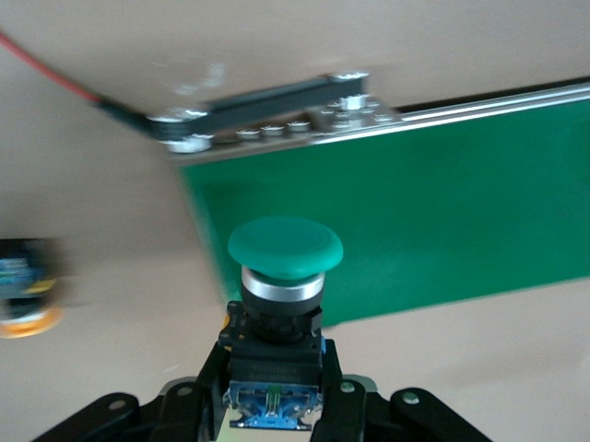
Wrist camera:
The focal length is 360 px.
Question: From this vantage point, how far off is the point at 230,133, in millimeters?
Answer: Estimated at 205mm.

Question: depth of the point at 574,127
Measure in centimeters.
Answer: The camera is 21.2cm from the point at 574,127.

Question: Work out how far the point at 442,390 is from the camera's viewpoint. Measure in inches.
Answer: I'd say 18.7in.

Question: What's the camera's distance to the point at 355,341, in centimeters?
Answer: It's roughly 40.2cm from the lens.

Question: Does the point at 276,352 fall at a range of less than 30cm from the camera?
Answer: yes

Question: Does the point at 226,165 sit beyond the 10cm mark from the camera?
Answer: yes

